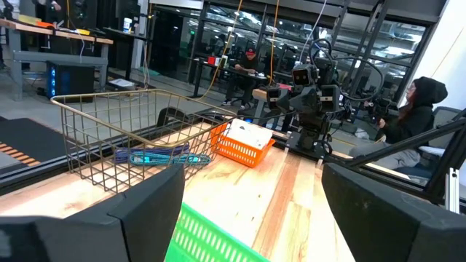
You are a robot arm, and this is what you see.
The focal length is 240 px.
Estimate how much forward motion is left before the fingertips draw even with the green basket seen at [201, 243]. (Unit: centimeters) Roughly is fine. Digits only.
12
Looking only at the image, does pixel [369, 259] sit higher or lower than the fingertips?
lower
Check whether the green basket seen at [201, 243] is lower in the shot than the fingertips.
yes
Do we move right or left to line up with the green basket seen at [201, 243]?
left
